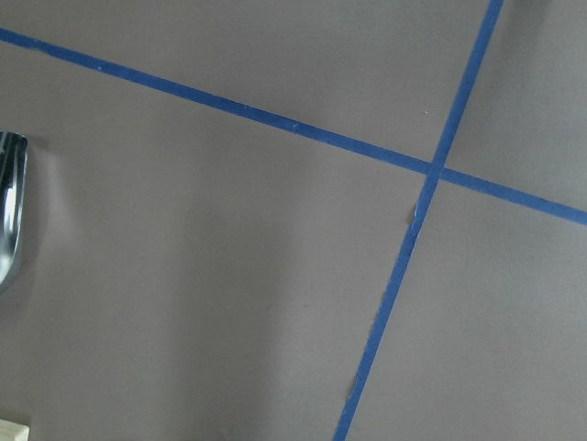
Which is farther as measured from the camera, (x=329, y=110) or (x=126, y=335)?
(x=126, y=335)

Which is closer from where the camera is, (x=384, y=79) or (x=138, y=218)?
(x=384, y=79)

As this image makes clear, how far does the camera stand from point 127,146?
1.161 feet

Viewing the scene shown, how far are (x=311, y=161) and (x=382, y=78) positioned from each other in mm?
85

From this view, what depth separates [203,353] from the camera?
365mm

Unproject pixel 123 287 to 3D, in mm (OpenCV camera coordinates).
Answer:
(-147, 58, 365)

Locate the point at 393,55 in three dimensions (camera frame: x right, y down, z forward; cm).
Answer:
(7.7, -12.8, 33.2)

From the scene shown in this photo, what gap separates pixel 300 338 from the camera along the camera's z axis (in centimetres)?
35.8

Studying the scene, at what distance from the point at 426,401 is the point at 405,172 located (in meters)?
0.192

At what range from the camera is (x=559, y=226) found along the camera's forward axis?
33.5 centimetres

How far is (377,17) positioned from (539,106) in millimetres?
143

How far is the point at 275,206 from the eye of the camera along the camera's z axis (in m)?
0.349

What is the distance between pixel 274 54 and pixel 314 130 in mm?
68

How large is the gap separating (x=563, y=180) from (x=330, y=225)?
18.5 cm

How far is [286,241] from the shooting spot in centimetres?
35.1

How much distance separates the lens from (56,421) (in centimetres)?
38.0

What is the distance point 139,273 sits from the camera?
36.3 centimetres

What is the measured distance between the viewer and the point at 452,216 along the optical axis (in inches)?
13.38

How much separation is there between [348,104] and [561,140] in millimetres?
167

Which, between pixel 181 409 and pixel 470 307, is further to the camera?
pixel 181 409

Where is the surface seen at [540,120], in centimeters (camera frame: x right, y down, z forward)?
(19.1, -7.6, 32.9)
